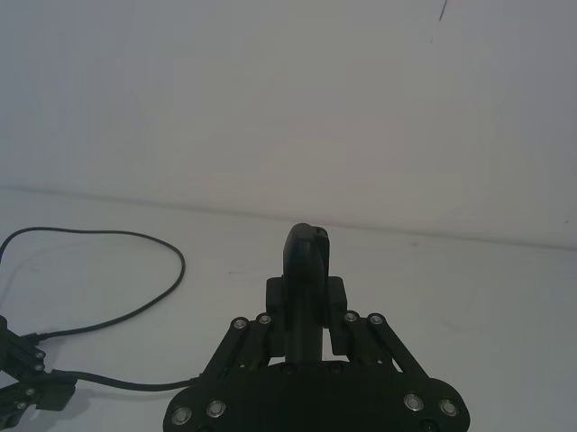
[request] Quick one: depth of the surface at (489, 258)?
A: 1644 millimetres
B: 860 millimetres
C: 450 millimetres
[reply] C
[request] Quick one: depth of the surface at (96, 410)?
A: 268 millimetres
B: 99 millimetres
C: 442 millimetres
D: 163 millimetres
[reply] A
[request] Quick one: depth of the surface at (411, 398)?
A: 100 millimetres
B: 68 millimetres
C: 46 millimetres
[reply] A
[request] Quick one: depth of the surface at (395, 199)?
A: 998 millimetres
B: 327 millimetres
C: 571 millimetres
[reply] C
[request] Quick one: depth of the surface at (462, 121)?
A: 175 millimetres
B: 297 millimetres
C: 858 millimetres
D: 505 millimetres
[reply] D
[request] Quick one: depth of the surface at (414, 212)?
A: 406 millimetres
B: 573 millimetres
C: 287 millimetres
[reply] B
